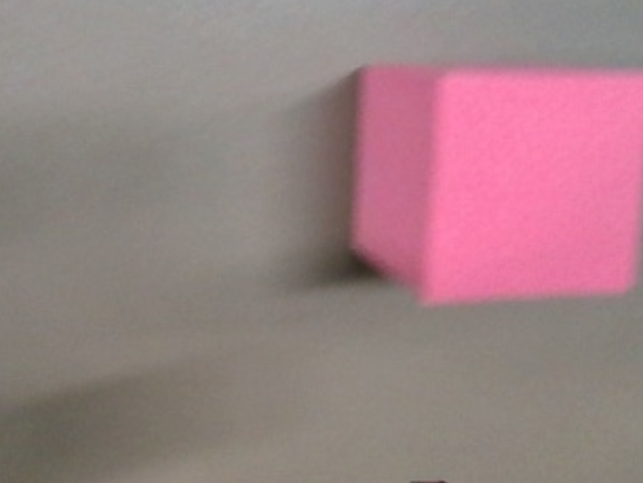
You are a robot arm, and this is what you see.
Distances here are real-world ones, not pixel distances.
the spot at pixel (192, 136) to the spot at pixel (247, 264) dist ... 5cm
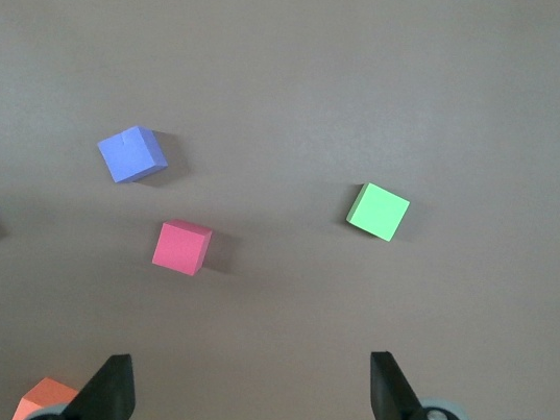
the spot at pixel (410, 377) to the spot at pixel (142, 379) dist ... 42cm
